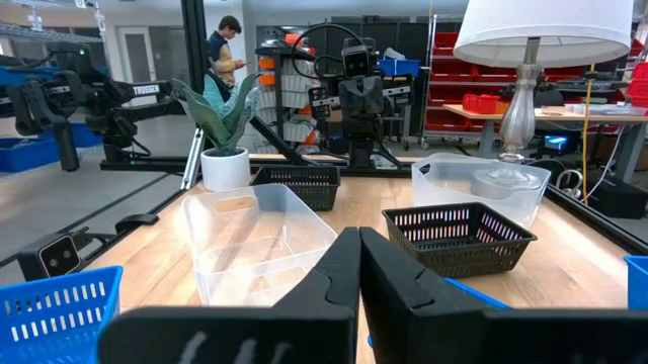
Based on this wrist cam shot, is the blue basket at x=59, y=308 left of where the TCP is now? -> Yes
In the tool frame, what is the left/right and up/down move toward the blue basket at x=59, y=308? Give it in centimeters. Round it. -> You'd move 26 centimeters left and 16 centimeters down.
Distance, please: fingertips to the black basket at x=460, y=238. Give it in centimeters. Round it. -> About 41 centimeters straight-line.
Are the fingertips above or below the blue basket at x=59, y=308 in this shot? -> The fingertips appear above the blue basket at x=59, y=308 in the shot.
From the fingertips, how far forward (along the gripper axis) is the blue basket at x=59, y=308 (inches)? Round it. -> Looks like 6 inches.
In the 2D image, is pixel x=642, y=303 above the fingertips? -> No.
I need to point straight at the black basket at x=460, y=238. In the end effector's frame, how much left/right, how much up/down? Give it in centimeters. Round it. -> Go 18 centimeters right and 19 centimeters down.
